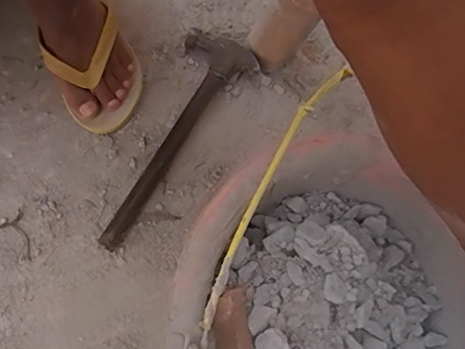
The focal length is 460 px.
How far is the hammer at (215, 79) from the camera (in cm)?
53.7
